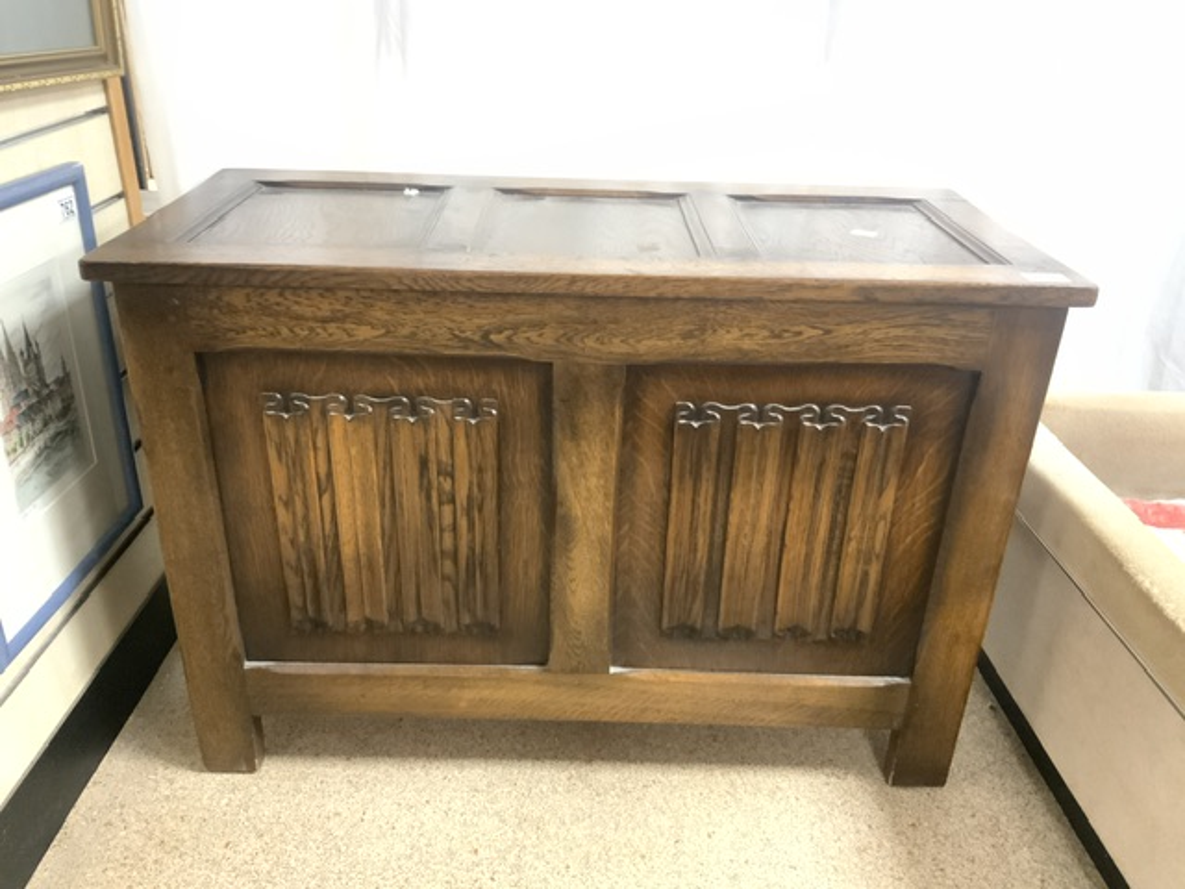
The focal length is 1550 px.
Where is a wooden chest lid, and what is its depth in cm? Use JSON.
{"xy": [586, 237], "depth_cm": 166.5}
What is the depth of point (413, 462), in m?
1.654
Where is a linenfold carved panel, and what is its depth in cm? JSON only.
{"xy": [780, 519], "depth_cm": 168.8}
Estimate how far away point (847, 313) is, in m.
1.567
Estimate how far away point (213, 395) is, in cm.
162.7
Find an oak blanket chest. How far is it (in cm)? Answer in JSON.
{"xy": [580, 445], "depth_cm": 164.1}
